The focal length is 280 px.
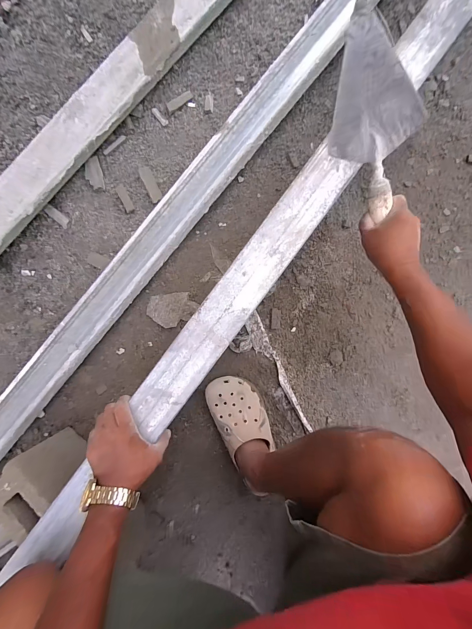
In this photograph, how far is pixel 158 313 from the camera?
650 millimetres

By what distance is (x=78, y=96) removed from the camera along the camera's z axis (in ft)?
1.862

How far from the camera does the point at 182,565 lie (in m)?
0.666

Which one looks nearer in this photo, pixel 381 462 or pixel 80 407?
pixel 381 462

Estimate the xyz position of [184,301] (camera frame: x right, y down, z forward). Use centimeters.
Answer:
(-12.2, -3.0, 65.8)

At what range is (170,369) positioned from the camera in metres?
0.449

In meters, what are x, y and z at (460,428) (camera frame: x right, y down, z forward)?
(0.240, 0.122, 0.297)

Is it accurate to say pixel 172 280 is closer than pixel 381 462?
No

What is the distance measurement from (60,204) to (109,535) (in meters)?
0.656

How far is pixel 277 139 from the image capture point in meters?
0.670

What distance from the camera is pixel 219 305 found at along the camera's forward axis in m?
0.451

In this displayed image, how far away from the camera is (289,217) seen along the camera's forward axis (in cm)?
45.4

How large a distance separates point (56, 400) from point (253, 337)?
502 millimetres

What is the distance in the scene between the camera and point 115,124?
0.592 m

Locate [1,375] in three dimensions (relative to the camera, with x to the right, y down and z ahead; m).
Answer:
(-0.544, 0.142, 0.642)

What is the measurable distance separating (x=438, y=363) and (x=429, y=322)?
2.05 inches

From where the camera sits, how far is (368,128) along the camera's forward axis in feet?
1.369

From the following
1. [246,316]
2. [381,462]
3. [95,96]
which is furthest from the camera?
[95,96]

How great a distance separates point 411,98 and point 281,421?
2.106ft

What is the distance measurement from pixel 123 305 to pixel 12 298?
0.962 feet

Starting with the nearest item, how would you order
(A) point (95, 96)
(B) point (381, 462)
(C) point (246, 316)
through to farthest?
(B) point (381, 462)
(C) point (246, 316)
(A) point (95, 96)

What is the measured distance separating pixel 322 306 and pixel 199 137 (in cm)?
49.5

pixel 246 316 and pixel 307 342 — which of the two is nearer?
pixel 246 316
